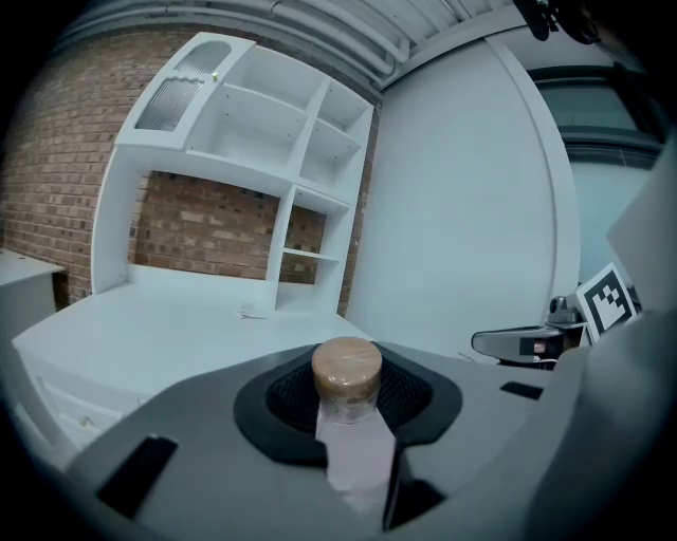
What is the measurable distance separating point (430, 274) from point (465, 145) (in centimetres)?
68.7

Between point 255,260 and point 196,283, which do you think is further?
point 255,260

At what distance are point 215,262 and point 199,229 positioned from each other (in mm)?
178

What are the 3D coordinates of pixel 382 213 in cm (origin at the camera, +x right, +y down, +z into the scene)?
(27.6, -35.8, 98.7)

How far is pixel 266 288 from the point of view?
2.147ft

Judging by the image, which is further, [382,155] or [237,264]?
[382,155]

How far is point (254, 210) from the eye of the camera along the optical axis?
736 millimetres

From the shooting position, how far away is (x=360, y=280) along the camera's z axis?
1082mm

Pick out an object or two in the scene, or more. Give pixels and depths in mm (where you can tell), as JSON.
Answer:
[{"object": "table", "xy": [139, 327]}, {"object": "bottle", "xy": [347, 380], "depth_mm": 74}]

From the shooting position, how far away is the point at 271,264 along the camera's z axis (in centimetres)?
63.8

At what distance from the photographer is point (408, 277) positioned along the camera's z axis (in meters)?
0.79

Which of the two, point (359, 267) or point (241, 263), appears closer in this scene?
point (241, 263)

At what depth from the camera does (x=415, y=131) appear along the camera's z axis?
797 mm

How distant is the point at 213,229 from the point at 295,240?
17.11 inches

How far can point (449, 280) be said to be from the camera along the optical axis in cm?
61.5

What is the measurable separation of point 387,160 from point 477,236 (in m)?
0.82

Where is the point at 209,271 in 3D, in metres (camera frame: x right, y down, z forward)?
(-0.640, 0.010, 0.661)

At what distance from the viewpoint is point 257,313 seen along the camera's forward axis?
0.54m
